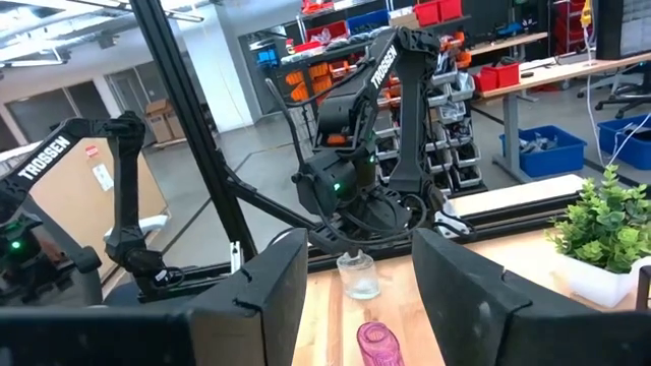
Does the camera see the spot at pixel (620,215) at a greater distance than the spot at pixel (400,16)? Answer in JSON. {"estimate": false}
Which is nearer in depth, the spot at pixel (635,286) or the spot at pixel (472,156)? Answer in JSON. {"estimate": "spot at pixel (635,286)"}
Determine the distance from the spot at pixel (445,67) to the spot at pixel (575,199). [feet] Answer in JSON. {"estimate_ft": 5.1}
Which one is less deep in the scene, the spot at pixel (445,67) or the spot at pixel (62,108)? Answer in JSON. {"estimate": "spot at pixel (445,67)"}
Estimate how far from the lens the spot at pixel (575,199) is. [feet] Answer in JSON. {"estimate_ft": 2.1}
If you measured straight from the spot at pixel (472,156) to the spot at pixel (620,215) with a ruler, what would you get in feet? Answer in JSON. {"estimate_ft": 6.4}
